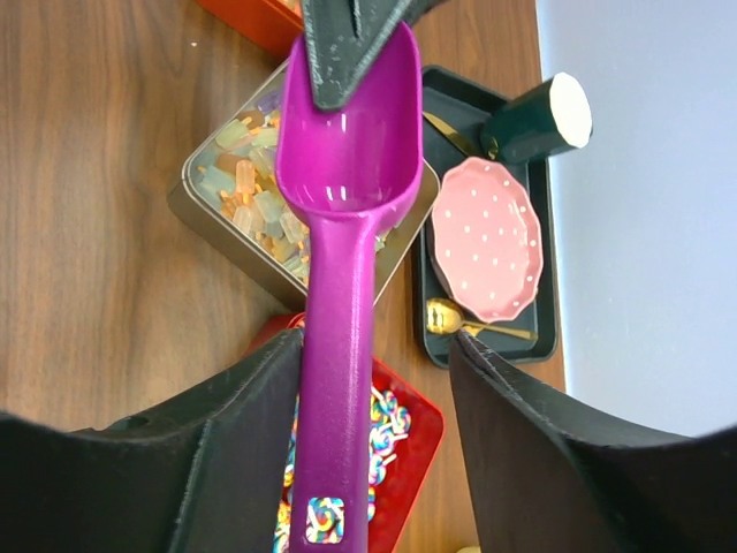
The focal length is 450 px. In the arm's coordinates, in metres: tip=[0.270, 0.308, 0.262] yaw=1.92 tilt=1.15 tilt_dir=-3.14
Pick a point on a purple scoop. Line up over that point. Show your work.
Purple scoop: pixel (349, 164)
Going straight down, the gripper lands at: (370, 338)
Offset right in the image ≈ 0.014 m (as if seen from straight overhead; perspective puts the point's pixel left of the landing spot)
Offset up in the image ≈ 0.078 m
Image right, in the arm's axes = (cos(yaw), sin(yaw)) = (cos(1.92), sin(1.92)) = (-0.342, 0.940)
Image up, in the arm's axes = (-sin(yaw), cos(yaw)) = (-0.940, -0.342)
Move = offset right × image right + offset up × image up = 0.014 × (-0.342, 0.940) + 0.078 × (-0.940, -0.342) = (-0.078, -0.014) m
New position = tip + move = (0.270, 0.308) + (-0.078, -0.014) = (0.192, 0.294) m
Length of the move = √((-0.078)² + (-0.014)²) = 0.079 m
Lined up to begin with (within 0.02 m)? 0.079 ≥ 0.02, so no
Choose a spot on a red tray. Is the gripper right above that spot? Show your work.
Red tray: pixel (397, 492)
Going straight down, the gripper lands at: (370, 338)
Offset right in the image ≈ 0.190 m
Offset up in the image ≈ -0.133 m
Image right, in the arm's axes = (cos(yaw), sin(yaw)) = (cos(1.92), sin(1.92)) = (-0.342, 0.940)
Image up, in the arm's axes = (-sin(yaw), cos(yaw)) = (-0.940, -0.342)
Move = offset right × image right + offset up × image up = 0.190 × (-0.342, 0.940) + (-0.133) × (-0.940, -0.342) = (0.060, 0.224) m
New position = tip + move = (0.270, 0.308) + (0.060, 0.224) = (0.330, 0.532) m
Length of the move = √(0.060² + 0.224²) = 0.232 m
Lined up (within 0.02 m)? 0.232 ≥ 0.02, so no
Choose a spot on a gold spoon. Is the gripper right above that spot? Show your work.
Gold spoon: pixel (443, 313)
Going straight down, the gripper lands at: (370, 338)
Offset right in the image ≈ 0.268 m
Offset up in the image ≈ 0.038 m
Image right, in the arm's axes = (cos(yaw), sin(yaw)) = (cos(1.92), sin(1.92)) = (-0.342, 0.940)
Image up, in the arm's axes = (-sin(yaw), cos(yaw)) = (-0.940, -0.342)
Move = offset right × image right + offset up × image up = 0.268 × (-0.342, 0.940) + 0.038 × (-0.940, -0.342) = (-0.127, 0.239) m
New position = tip + move = (0.270, 0.308) + (-0.127, 0.239) = (0.143, 0.547) m
Length of the move = √((-0.127)² + 0.239²) = 0.271 m
Lined up (within 0.02 m)? 0.271 ≥ 0.02, so no
